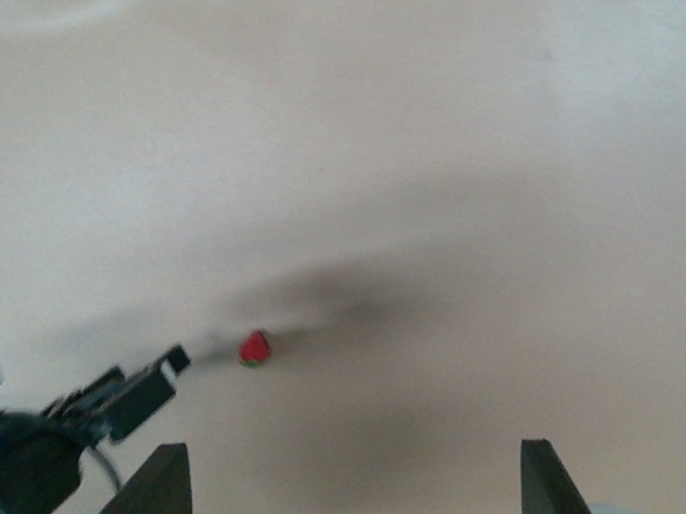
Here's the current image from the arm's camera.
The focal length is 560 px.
Prompt: i need the depth for the surface at <503, 188>
Use centimetres.
Response: The depth is 49.7 cm.

Prompt: What's the depth of the red berry @ <255, 349> in this frame? Use centimetres.
Response: Maybe 61.6 cm.

Prompt: Which is closer: the surface at <590, 103>, the surface at <474, 443>?
Response: The surface at <590, 103> is nearer the lens.

Prompt: Find the depth of the surface at <233, 400>. Use centimetres.
Response: I'd estimate 65.0 cm.

Prompt: Does the surface at <372, 215> lie beyond 43 cm of the camera? Write 1 for yes and 0 for no.
Response: 1

Prompt: How much is the distance from the red berry @ <255, 349> to the surface at <233, 400>? Use centimetres.
Response: That's roughly 7.7 cm.

Prompt: Are the camera and the surface at <230, 0> separated by more than 20 cm? Write 1 for yes and 0 for no.
Response: 1

Prompt: the camera and the surface at <279, 61> less than 30 cm apart? Write 1 for yes and 0 for no.
Response: 0

